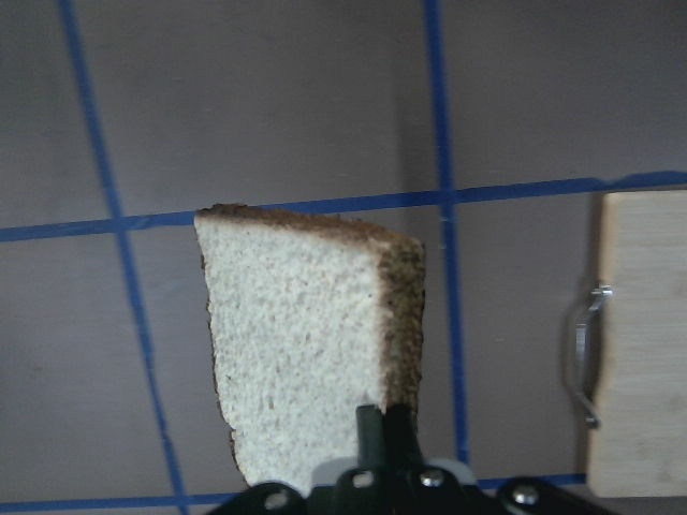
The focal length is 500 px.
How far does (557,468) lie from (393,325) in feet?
1.089

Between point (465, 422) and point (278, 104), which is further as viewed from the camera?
point (465, 422)

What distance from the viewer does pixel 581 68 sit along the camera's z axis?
33.0 cm

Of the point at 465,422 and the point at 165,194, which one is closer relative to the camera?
the point at 165,194

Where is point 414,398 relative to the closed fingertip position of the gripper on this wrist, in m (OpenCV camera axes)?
(0.011, -0.011, 0.004)

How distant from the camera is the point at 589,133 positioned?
0.340 m

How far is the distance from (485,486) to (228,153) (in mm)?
334

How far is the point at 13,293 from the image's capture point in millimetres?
383

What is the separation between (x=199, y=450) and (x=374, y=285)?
1.071 ft

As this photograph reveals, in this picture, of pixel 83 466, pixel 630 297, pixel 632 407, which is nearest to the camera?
pixel 630 297

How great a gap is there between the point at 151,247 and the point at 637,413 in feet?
1.264

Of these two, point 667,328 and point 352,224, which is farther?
point 667,328

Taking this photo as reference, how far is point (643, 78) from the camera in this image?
33.1 centimetres

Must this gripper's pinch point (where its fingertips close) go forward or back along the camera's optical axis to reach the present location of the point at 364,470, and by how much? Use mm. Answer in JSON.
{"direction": "back", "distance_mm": 43}

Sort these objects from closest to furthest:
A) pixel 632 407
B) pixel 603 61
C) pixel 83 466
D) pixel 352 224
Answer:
1. pixel 352 224
2. pixel 603 61
3. pixel 632 407
4. pixel 83 466

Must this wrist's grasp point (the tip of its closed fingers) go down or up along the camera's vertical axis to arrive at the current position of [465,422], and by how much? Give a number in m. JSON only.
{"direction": "down", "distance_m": 0.073}

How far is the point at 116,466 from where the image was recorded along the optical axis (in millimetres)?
419

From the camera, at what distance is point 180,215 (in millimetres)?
363

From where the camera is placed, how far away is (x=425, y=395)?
39.3cm

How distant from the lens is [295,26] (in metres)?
0.330

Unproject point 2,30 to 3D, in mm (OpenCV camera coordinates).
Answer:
(-233, -154, 336)

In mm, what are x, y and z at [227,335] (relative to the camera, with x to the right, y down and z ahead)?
(-50, 33, 210)

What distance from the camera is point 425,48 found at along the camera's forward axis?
330mm

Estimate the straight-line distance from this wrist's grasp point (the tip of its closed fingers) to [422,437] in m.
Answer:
0.262

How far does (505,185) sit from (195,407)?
293 millimetres

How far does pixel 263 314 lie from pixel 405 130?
20.2 centimetres

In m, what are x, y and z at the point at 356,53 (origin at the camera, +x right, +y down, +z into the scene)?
(0.007, -0.136, 0.332)
